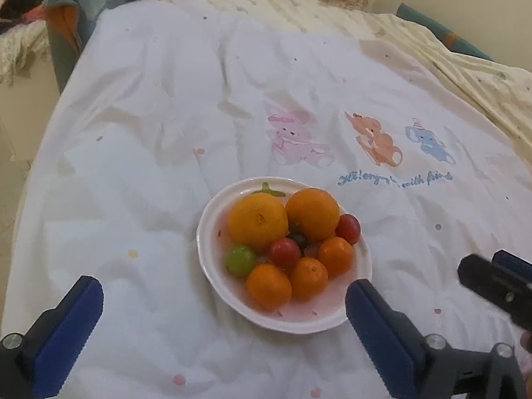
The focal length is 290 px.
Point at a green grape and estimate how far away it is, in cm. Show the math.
Pixel: (239, 260)
Opposite edges: (232, 275), (247, 248)
Apparent span = √((247 − 232)² + (275 − 248)²) = 31 px
Actual span ≈ 3.1 cm
Depth = focal length × actual span / apparent span = 290 × 3.1 / 31 = 29.0 cm
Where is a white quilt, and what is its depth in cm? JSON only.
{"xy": [147, 141], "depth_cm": 38.0}
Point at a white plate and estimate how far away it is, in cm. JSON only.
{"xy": [210, 267], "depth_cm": 26.6}
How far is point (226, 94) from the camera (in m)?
0.479
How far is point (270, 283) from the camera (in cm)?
25.0
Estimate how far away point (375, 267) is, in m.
0.301
